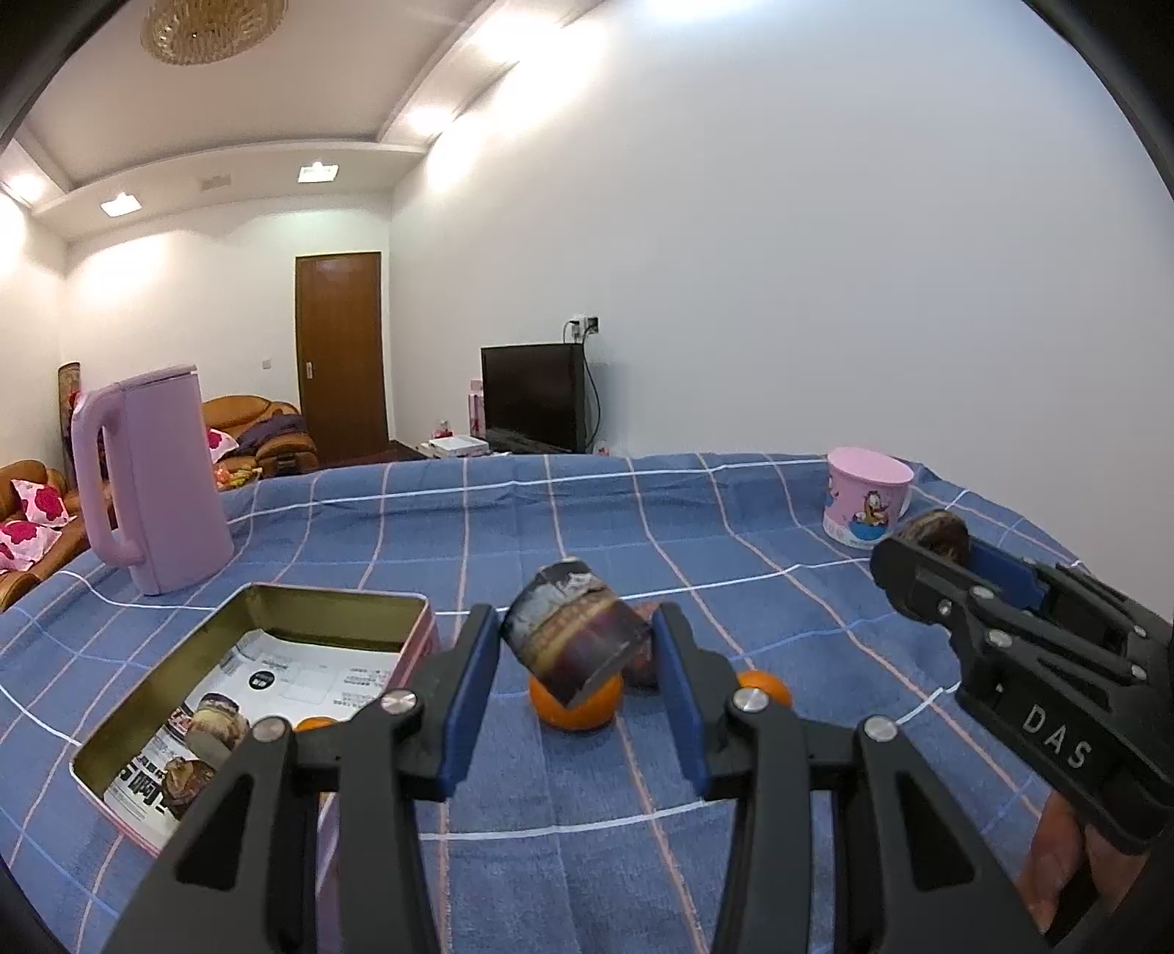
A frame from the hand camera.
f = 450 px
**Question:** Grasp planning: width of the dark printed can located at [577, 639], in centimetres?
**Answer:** around 3.4 centimetres

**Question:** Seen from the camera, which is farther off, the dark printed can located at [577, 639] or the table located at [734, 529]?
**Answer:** the table

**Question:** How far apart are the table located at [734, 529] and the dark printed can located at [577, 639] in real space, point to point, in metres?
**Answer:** around 0.378 metres

